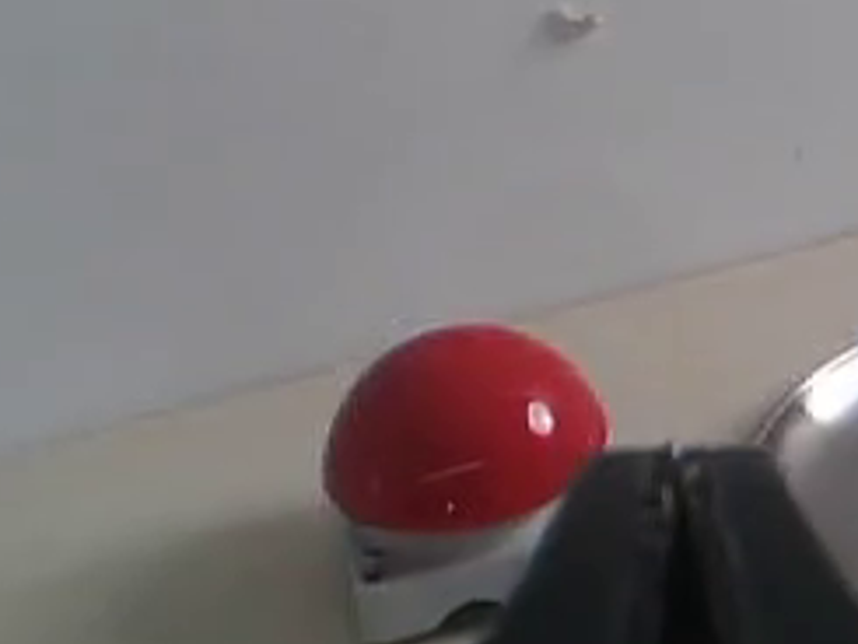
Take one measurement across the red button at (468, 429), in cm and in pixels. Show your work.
Actual size ≈ 10.1 cm
Edges: (354, 604), (531, 335)
Size in the image = sqrt((531 - 354)^2 + (604 - 335)^2) = 322 px
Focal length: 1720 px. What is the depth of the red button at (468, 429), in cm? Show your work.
Depth = focal length * actual size / size in the image = 1720 * 10.1 / 322 = 54.0 cm
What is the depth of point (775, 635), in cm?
9.0
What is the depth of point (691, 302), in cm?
75.5
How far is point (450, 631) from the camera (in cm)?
56.1
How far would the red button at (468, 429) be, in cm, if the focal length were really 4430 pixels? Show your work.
Depth = focal length * actual size / size in the image = 4430 * 10.1 / 322 = 139.0 cm
